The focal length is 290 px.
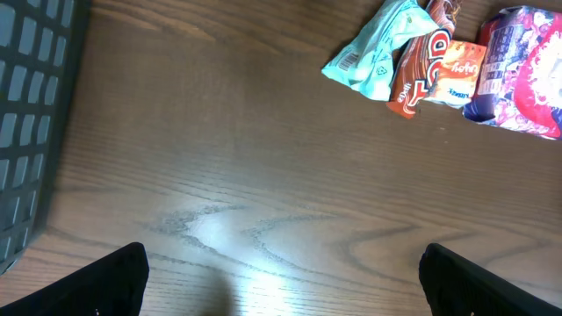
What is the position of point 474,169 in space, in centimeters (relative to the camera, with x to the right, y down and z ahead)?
(25.0, 1.5, 37.0)

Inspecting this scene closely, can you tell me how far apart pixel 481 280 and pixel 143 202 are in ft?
1.116

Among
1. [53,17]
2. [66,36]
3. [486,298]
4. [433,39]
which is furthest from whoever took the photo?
[433,39]

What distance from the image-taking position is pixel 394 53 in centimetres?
33.1

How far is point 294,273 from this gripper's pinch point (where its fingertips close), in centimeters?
28.6

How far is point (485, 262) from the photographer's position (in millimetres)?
383

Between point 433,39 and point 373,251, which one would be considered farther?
point 373,251

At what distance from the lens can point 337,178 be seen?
1.157 feet

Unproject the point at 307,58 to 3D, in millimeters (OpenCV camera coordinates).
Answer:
(29, -118, 336)

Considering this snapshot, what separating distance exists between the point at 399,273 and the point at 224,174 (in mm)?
262

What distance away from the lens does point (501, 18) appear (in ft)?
1.038

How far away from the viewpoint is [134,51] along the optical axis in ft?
1.041

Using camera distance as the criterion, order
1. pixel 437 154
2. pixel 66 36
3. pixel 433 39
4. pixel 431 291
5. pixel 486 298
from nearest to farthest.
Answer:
pixel 486 298 → pixel 431 291 → pixel 66 36 → pixel 433 39 → pixel 437 154

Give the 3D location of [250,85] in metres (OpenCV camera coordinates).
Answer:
(-0.038, -0.085, 0.333)

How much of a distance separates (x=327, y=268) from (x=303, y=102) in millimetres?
210

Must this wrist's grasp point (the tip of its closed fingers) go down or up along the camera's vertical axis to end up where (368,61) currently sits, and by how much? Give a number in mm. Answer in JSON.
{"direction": "up", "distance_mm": 135}

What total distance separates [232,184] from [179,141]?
79 millimetres

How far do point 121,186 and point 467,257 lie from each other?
0.450m

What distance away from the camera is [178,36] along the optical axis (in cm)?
32.0

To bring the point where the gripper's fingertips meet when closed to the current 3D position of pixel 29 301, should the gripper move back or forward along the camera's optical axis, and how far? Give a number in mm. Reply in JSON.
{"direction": "back", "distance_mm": 37}

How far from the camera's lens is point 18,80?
0.700 ft

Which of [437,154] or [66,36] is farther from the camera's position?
[437,154]

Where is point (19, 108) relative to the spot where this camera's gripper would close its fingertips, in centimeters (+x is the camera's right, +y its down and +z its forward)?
(-20.7, -7.3, 12.8)

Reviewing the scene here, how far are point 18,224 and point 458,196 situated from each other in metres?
0.488

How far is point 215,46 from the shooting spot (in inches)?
12.80

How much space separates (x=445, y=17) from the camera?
0.311 m

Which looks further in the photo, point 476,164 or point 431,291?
point 476,164
